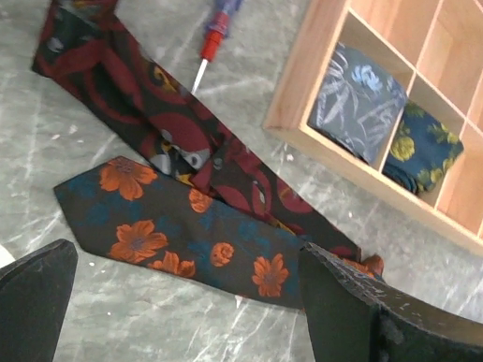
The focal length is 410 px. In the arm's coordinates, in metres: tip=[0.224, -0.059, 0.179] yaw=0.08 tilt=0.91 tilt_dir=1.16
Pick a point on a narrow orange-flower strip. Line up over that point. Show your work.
Narrow orange-flower strip: at (137, 245)
Going straight down, the gripper lands at: (73, 199)
Gap right in the image ~ 0.047 m
Gap up in the image ~ -0.039 m
Image right, in the arm's axes = (cos(yaw), sin(yaw)) = (cos(0.08), sin(0.08)) = (0.997, 0.080)
Image up, in the arm's axes = (-sin(yaw), cos(yaw)) = (-0.080, 0.997)
Move = gap right * image right + gap up * image up = 0.047 * (0.997, 0.080) + (-0.039) * (-0.080, 0.997) = (0.050, -0.035) m
Target = tip + move = (0.224, -0.059) + (0.050, -0.035) = (0.274, -0.094) m
Length of the move = sqrt(0.050**2 + (-0.035)**2) = 0.061 m
Lined up before the move (within 0.02 m)? 0.061 >= 0.02, so no
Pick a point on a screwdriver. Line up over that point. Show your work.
Screwdriver: at (226, 11)
Going straight down, the gripper lands at: (73, 199)
Gap right in the image ~ 0.115 m
Gap up in the image ~ 0.144 m
Image right, in the arm's axes = (cos(yaw), sin(yaw)) = (cos(0.08), sin(0.08)) = (0.997, 0.080)
Image up, in the arm's axes = (-sin(yaw), cos(yaw)) = (-0.080, 0.997)
Move = gap right * image right + gap up * image up = 0.115 * (0.997, 0.080) + 0.144 * (-0.080, 0.997) = (0.103, 0.153) m
Target = tip + move = (0.224, -0.059) + (0.103, 0.153) = (0.327, 0.094) m
Length of the move = sqrt(0.103**2 + 0.153**2) = 0.184 m
Lined up before the move (within 0.02 m)? 0.184 >= 0.02, so no
